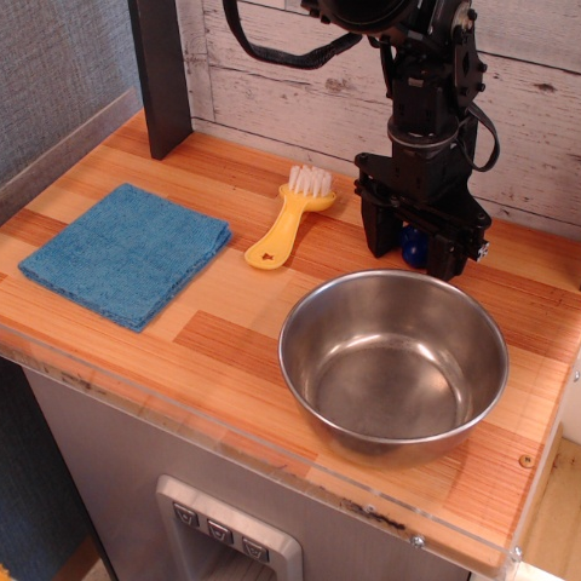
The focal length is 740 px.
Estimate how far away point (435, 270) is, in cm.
46.1
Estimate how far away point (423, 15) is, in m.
0.341
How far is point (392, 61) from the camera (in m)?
0.401
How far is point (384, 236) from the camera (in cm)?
49.5
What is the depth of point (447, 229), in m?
0.442
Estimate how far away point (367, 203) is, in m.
0.476
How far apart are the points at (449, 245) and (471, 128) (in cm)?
6.9
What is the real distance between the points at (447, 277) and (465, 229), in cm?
3.6
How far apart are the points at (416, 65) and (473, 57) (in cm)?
3.0
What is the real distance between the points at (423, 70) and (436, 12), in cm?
5.6
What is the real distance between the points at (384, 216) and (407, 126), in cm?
8.3
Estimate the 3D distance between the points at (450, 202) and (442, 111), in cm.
6.1
